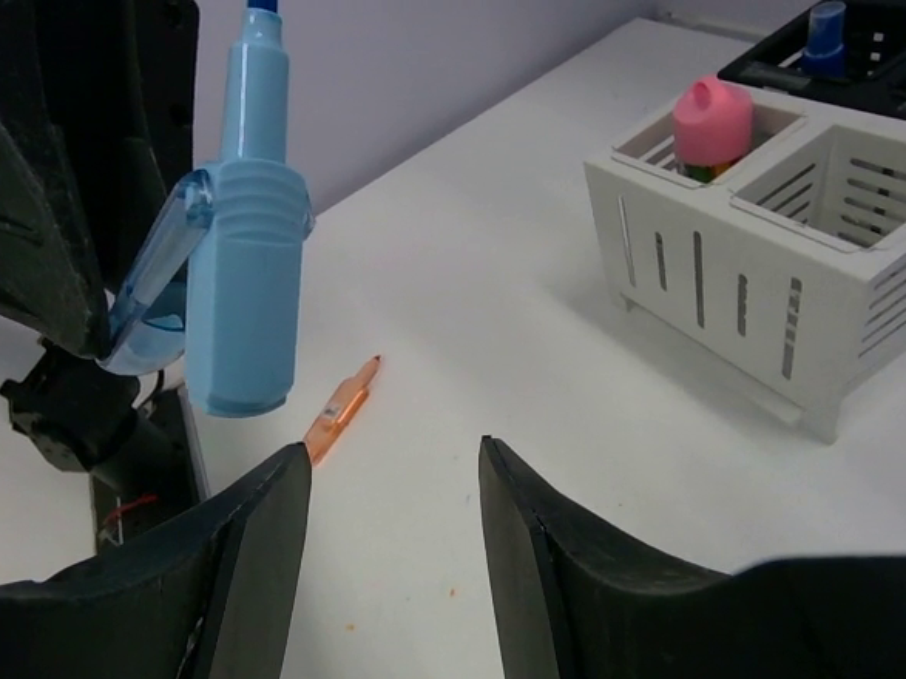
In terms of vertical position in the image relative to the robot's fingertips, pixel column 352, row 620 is further down.
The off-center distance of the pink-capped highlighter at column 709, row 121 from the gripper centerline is 17.3 centimetres right.
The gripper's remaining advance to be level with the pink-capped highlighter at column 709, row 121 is 24.9 centimetres.
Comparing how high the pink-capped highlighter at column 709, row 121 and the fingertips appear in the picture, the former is higher.
